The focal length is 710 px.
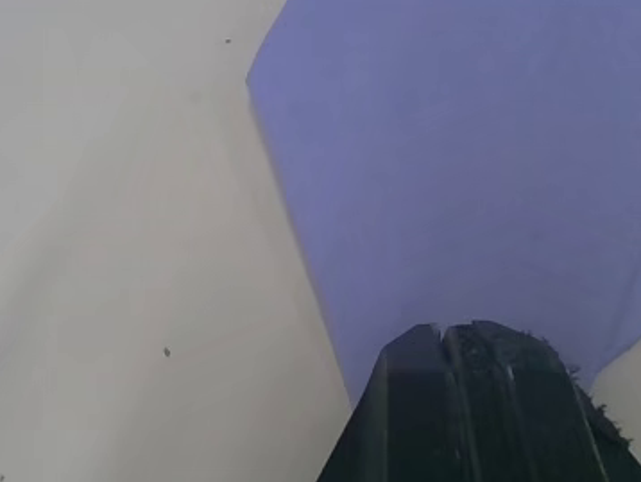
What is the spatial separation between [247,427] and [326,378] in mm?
15

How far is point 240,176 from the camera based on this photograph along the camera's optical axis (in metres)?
0.126

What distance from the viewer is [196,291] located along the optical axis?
0.121 metres

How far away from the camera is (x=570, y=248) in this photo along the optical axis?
0.321 feet

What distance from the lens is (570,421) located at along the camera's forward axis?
0.204 ft

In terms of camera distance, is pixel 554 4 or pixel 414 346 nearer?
pixel 414 346

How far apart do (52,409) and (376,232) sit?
6.0 centimetres

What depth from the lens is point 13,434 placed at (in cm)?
11.8

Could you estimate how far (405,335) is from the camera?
8.2 centimetres

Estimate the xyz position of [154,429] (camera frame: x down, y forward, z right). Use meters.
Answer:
(0.030, 0.114, -0.026)

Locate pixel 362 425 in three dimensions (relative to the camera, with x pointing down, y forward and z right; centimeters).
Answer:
(1.8, 6.7, 0.4)

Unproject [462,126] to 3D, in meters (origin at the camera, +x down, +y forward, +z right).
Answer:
(-0.018, 0.111, 0.023)

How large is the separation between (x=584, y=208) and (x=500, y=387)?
0.045 m

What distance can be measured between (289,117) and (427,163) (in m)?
0.029

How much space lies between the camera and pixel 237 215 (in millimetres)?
123

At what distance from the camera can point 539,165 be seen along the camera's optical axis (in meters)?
0.104

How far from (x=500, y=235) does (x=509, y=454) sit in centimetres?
4.7

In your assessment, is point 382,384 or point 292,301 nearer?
point 382,384

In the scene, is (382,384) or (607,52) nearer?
(382,384)

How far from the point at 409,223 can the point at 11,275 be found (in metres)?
0.073

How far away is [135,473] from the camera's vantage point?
0.112 m
